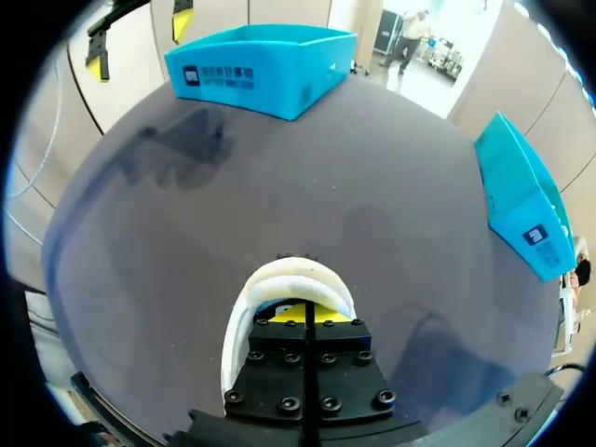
Input: How far from the camera would you say the surface at (296, 388) is?
Output: 1.9 inches
Input: Can you tell me whether the surface at (327, 93) or the surface at (341, 152) is closer to the camera?
Output: The surface at (341, 152)
Input: At what distance from the camera does the surface at (157, 137) appear?
Output: 10.6 inches
Input: What's the straight distance from the surface at (466, 220) over to the surface at (296, 388)?
Output: 13.4 inches
Input: How far apart, point to point, are the surface at (341, 152) and the surface at (327, 93)?
Output: 7.7 inches
